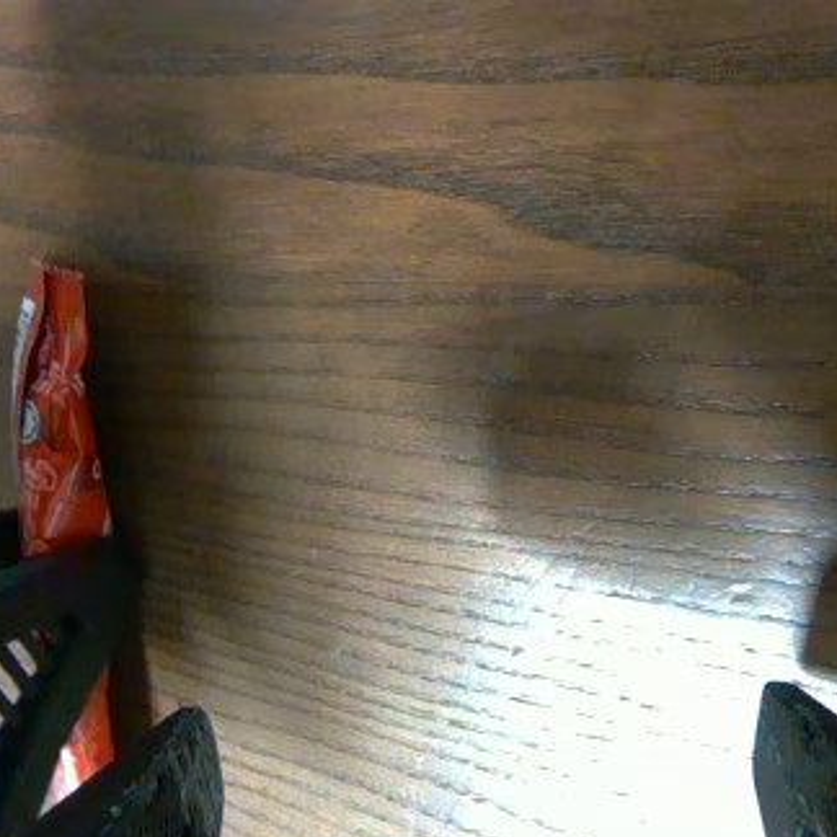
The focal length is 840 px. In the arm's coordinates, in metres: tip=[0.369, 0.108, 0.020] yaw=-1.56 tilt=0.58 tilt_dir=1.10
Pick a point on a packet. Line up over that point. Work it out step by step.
Packet: at (63, 440)
Where the gripper would land: (575, 669)
Gap right in the image ≈ -0.094 m
Gap up in the image ≈ 0.028 m
Image right, in the arm's axes = (cos(yaw), sin(yaw)) = (cos(-1.56), sin(-1.56)) = (0.011, -1.000)
Image up, in the arm's axes = (-sin(yaw), cos(yaw)) = (1.000, 0.011)
Move = gap right × image right + gap up × image up = -0.094 × (0.011, -1.000) + 0.028 × (1.000, 0.011) = (0.027, 0.094) m
Target = tip + move = (0.369, 0.108) + (0.027, 0.094) = (0.396, 0.202) m
Distance to move = √(0.027² + 0.094²) = 0.098 m
Lined up before the move (within 0.02 m)? 0.098 ≥ 0.02, so no
